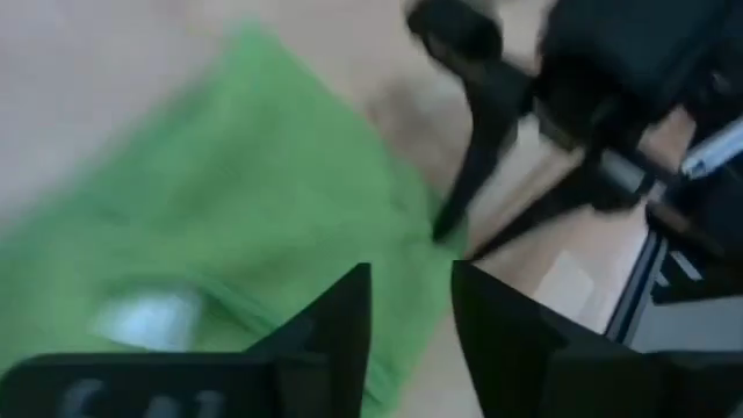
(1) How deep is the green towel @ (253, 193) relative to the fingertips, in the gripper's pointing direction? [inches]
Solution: About 2.7 in
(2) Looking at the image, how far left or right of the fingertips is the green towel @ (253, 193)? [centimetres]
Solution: Left: 6.6 cm
